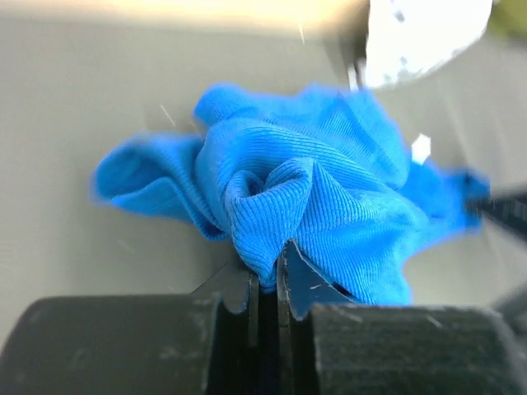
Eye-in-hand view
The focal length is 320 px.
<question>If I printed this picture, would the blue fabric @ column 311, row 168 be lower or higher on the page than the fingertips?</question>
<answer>Higher.</answer>
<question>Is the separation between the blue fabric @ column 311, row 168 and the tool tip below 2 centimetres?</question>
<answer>No.</answer>
